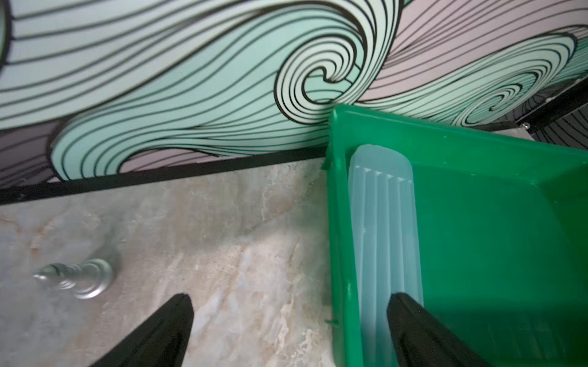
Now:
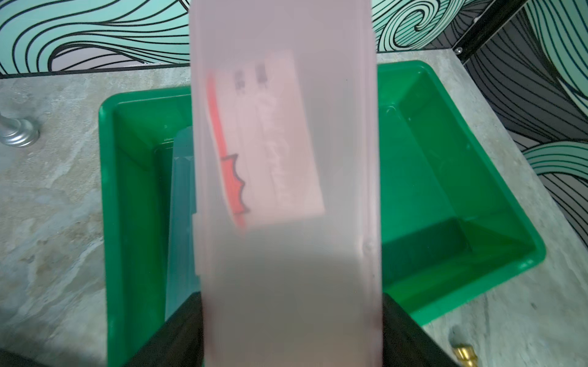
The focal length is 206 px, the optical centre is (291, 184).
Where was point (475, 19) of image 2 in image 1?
[548, 99]
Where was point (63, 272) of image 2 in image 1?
out of view
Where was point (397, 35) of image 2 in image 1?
[471, 115]
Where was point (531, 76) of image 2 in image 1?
out of view
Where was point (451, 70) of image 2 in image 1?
hidden
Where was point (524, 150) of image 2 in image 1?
out of view
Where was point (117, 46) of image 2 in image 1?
[198, 145]
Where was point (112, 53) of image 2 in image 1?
[191, 154]
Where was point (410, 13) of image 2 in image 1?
[491, 98]
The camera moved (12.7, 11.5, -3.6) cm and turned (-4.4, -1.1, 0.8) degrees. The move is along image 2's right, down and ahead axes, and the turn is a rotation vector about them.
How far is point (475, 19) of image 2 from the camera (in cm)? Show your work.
Match in image 1: (548, 99)
Lens distortion: small, but non-square pixels can throw off triangulation
Depth by eye ≈ 39.8 cm
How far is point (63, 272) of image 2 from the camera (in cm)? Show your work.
Match in image 1: out of view, so can't triangulate
Depth by eye ≈ 18.4 cm
